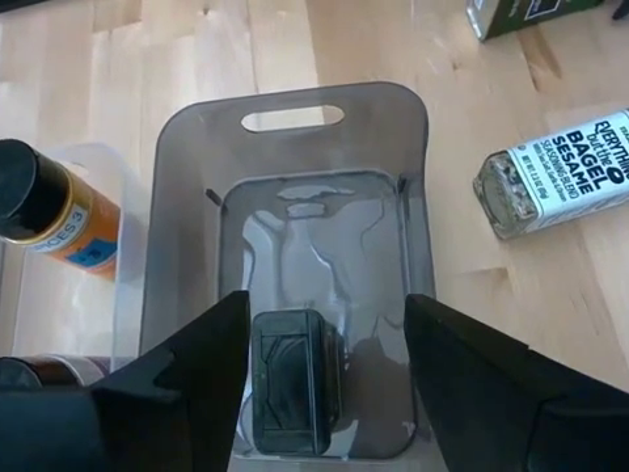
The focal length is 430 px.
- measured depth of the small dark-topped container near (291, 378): 17 cm
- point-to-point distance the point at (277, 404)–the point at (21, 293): 23 cm
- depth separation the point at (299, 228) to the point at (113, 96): 5 cm
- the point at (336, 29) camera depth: 33 cm
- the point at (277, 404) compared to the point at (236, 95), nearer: the point at (277, 404)
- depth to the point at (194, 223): 27 cm
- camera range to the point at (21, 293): 29 cm
